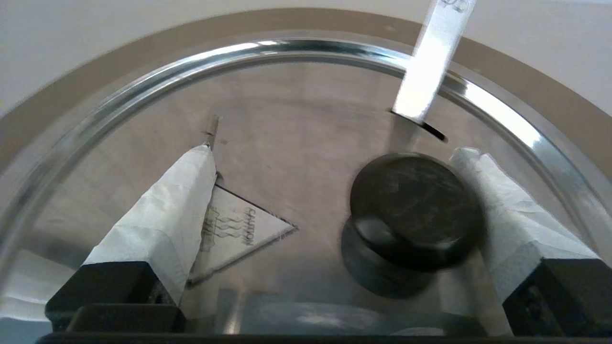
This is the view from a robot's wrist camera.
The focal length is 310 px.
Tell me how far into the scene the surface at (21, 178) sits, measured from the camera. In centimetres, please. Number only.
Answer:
11.9
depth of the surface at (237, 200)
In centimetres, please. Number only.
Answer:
13.1
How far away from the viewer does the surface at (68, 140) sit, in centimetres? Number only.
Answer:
13.1
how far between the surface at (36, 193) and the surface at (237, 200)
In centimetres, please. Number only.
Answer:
7.7
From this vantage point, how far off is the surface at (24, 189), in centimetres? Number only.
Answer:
11.8
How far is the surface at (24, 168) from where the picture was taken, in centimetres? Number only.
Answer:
12.1
